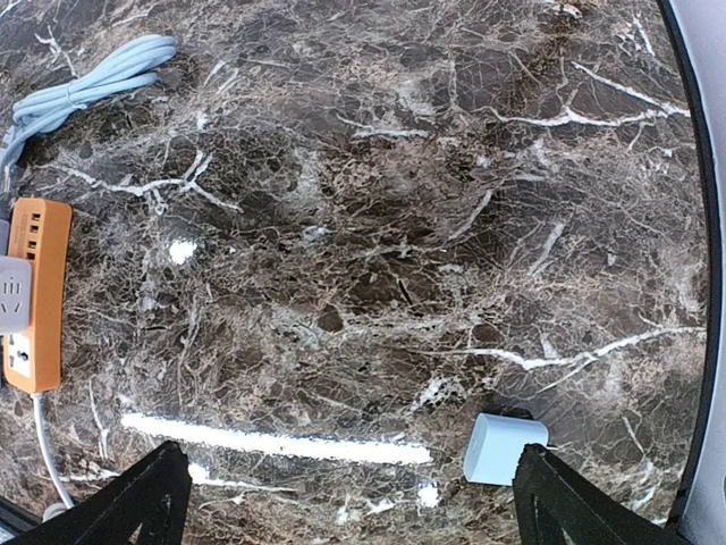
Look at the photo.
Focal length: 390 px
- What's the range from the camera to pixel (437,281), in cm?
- 23.5 centimetres
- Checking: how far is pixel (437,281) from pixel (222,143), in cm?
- 17.2 centimetres
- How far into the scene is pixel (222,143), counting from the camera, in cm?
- 25.1 centimetres
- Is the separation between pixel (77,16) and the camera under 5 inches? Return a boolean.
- False
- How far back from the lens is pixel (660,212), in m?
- 0.220 metres
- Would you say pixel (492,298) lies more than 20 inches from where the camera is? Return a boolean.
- False
